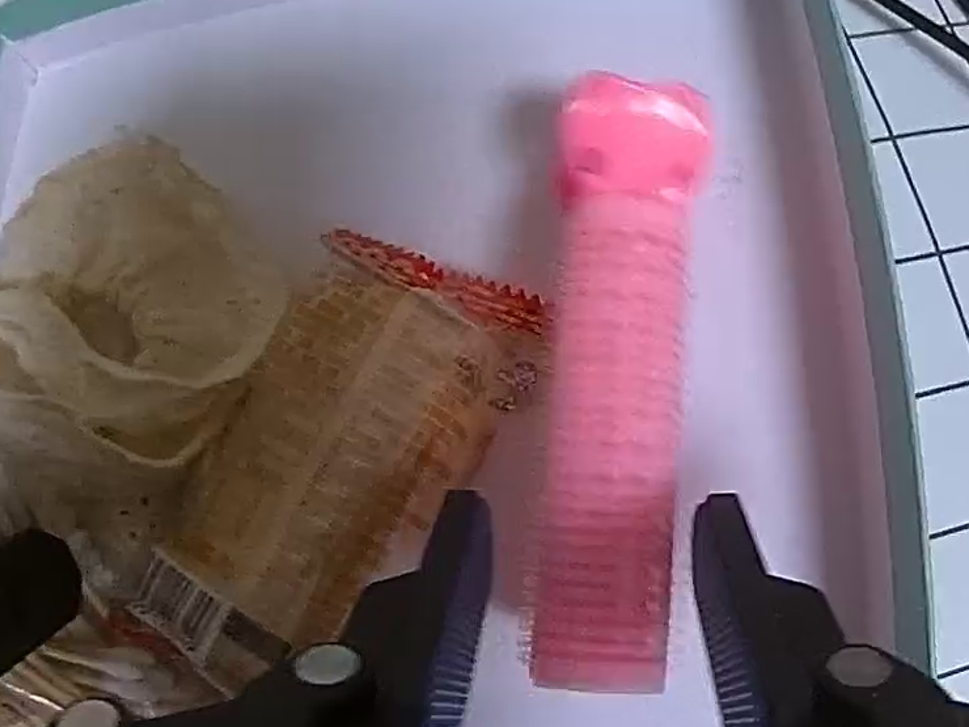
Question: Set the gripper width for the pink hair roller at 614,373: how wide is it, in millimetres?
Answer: 23 mm

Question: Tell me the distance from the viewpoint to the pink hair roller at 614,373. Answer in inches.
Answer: 5.1 in

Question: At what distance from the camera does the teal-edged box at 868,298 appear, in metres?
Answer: 0.142 m

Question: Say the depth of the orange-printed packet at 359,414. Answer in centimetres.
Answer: 13.9 cm

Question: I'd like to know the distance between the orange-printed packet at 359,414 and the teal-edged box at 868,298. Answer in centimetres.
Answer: 9.4 cm

